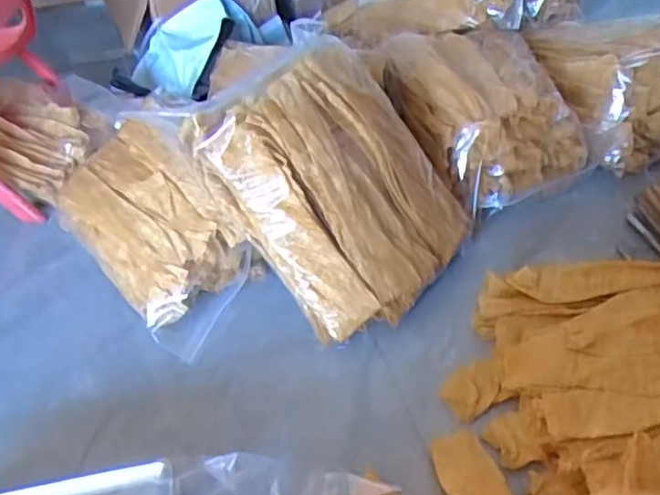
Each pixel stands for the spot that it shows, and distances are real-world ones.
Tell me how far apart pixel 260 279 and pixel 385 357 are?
257 millimetres

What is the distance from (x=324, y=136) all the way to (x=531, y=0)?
726 mm

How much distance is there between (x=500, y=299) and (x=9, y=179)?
0.92 metres

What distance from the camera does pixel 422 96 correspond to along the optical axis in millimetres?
1187

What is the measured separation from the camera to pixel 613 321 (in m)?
0.91

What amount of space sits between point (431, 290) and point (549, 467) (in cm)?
33.9

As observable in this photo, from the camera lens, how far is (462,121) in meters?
1.10

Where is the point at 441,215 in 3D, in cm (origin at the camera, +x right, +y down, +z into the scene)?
(17.9, -5.2, 105.3)

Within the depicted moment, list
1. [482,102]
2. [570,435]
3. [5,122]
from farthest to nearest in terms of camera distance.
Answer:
[5,122] > [482,102] > [570,435]

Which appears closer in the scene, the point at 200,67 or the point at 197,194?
the point at 197,194

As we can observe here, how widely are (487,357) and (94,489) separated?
54.6cm

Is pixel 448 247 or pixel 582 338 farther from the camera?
pixel 448 247

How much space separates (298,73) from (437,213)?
31.1 centimetres

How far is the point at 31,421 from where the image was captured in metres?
0.92

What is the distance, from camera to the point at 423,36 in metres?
1.25

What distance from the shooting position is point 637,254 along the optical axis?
1.09 meters

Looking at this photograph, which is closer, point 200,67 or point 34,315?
point 34,315

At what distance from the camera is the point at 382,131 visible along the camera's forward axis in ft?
3.22

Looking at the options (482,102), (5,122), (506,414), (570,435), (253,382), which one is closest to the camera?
(570,435)

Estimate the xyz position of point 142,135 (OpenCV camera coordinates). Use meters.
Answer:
(-0.321, -0.192, 1.129)

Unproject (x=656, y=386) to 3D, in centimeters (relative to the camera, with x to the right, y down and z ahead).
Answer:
(41.4, 17.6, 82.9)

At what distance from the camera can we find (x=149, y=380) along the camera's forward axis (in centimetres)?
97.0

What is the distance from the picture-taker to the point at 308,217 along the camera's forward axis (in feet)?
3.02
